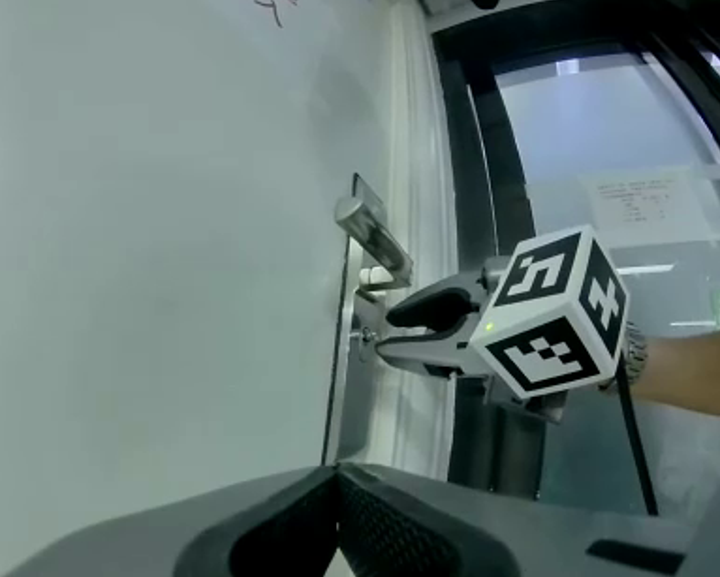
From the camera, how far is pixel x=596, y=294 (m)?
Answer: 0.129 m
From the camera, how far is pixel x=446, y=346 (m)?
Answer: 0.216 m
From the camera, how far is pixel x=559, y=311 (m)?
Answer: 0.126 m
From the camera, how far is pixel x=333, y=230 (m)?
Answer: 0.292 m
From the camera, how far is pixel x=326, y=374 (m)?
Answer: 0.253 m
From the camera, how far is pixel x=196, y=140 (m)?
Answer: 0.168 m
